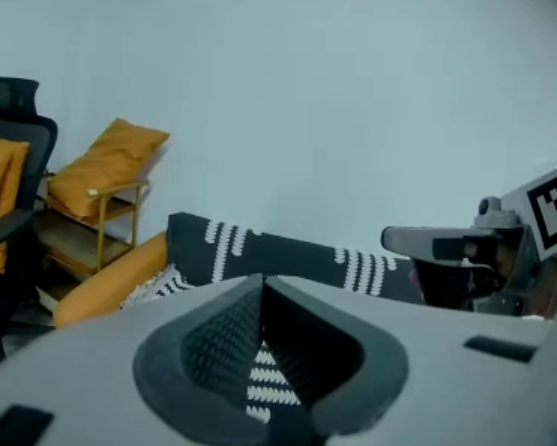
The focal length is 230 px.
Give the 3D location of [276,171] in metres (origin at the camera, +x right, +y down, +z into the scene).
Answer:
(-0.005, -0.220, 0.962)

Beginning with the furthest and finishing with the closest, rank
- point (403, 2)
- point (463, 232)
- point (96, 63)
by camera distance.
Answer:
point (96, 63) > point (403, 2) > point (463, 232)

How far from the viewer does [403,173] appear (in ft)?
3.136

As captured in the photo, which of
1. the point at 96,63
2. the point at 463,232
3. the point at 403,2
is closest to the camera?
the point at 463,232

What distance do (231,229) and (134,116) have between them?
0.735 m

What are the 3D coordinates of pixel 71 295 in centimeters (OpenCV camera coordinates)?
(-57.5, 24.2, 50.8)

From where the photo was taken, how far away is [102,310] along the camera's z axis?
58.1 centimetres

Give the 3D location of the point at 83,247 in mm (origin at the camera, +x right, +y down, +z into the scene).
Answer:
(-874, 156, 841)

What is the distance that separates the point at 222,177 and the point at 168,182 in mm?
273

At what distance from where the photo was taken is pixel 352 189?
979 millimetres

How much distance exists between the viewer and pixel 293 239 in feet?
3.420

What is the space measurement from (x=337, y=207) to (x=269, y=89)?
0.604 meters

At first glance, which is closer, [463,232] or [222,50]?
[463,232]

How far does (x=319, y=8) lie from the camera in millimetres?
732

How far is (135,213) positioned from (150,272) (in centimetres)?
27.5

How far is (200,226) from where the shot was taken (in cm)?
99.7

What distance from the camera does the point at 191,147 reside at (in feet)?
3.075

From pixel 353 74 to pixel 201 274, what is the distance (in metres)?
1.120

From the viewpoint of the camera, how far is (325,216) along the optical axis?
101.5cm

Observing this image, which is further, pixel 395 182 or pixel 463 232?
pixel 395 182

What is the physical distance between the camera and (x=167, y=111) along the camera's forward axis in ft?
2.900

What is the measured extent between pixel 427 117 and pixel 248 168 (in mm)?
864

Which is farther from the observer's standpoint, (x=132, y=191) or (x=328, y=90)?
(x=132, y=191)
